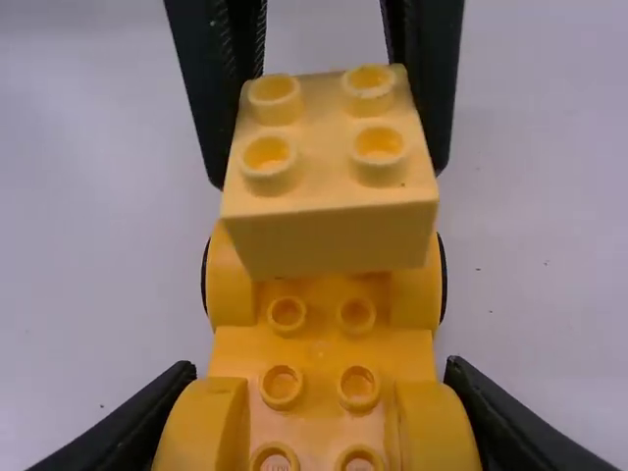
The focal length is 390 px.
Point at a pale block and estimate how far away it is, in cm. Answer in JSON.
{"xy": [329, 231], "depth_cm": 6.0}
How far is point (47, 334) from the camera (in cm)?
11.8
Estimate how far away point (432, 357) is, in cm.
7.9
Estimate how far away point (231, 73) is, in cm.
6.7
